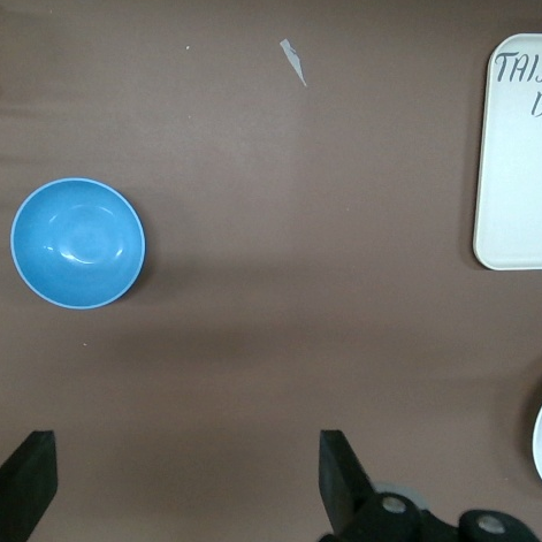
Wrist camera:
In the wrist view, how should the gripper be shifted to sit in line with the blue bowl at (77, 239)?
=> Left 145 mm, up 67 mm
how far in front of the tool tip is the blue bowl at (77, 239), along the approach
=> 336 mm
